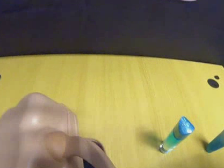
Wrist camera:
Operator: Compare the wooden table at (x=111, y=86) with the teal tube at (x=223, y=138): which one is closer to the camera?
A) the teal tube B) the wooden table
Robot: A
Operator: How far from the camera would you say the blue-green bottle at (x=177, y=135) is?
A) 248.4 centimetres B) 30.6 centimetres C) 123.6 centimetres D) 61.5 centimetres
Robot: B
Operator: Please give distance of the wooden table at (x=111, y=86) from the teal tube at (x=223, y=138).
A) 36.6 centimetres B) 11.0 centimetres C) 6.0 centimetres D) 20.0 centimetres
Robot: A
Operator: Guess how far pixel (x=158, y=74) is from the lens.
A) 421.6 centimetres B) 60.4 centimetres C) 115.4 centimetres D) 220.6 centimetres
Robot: B
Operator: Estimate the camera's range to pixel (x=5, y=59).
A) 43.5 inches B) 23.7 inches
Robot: B
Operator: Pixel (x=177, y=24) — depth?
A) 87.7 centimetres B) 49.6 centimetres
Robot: B
